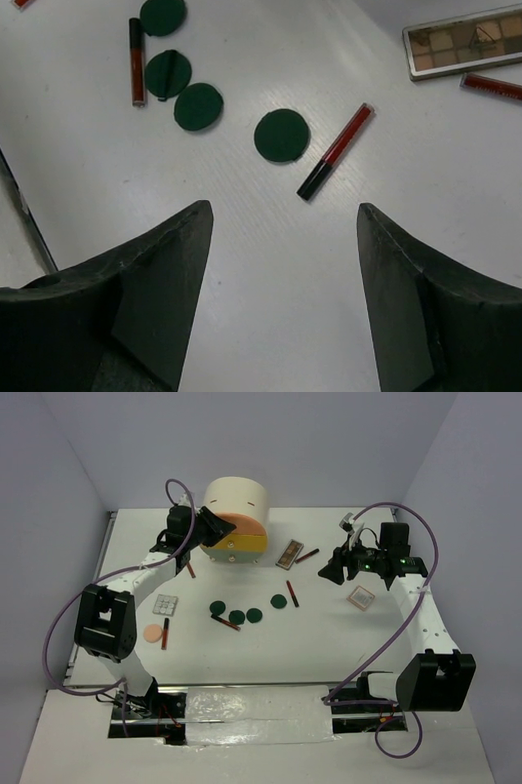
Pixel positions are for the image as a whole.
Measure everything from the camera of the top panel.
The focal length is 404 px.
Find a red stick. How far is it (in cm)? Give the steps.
Location: (336, 150)
Opposite edges: (302, 198), (370, 107)
Size in pixels = √((370 - 302)² + (198 - 107)²) = 114 px
True size ≈ 10.3 cm
Depth = focal length × true size / size in pixels = 404 × 10.3 / 114 = 36.5 cm
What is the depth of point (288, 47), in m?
0.41
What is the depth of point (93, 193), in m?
0.42
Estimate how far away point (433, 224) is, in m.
0.34
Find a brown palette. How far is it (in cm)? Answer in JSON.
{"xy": [482, 39], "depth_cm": 36.2}
